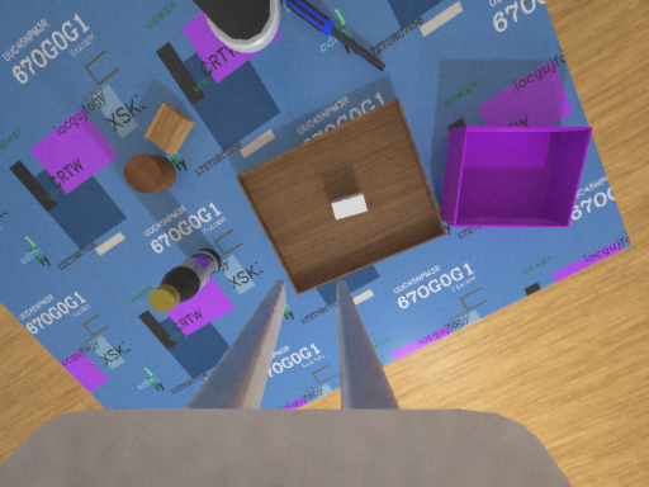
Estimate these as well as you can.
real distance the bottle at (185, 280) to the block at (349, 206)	23.1 centimetres.
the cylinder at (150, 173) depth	40.0 centimetres.
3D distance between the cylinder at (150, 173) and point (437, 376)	135.7 centimetres.
